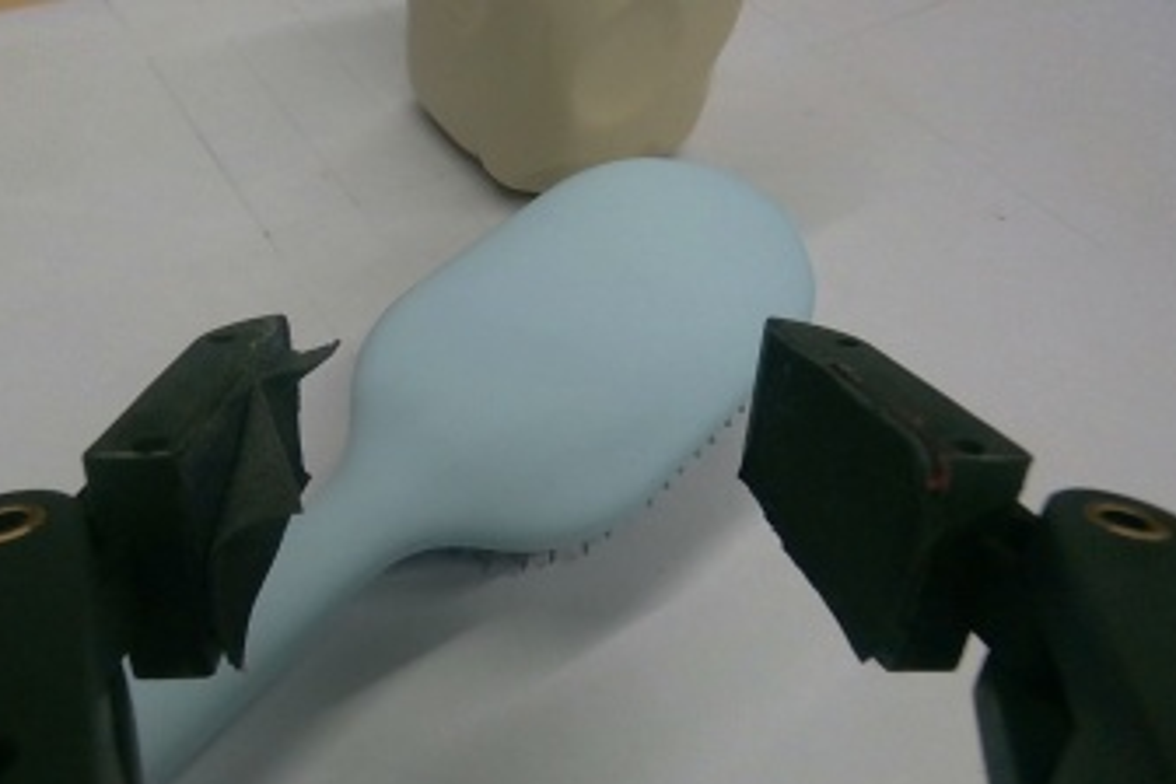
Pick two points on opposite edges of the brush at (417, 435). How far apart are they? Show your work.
True size ~ 5.2 cm
Edges: (358, 353), (502, 551)
Apparent size = sqrt((502 - 358)**2 + (551 - 353)**2) = 245 px
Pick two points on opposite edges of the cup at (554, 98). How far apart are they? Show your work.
True size ~ 9.1 cm
Edges: (418, 98), (705, 98)
Apparent size = 705 - 418 = 287 px
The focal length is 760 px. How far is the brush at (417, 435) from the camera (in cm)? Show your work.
Depth = focal length * true size / apparent size = 760 * 5.2 / 245 = 16.1 cm
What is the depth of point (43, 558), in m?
0.067
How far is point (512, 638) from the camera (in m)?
0.165
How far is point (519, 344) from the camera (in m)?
0.159
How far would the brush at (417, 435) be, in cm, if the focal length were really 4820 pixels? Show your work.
Depth = focal length * true size / apparent size = 4820 * 5.2 / 245 = 102.3 cm
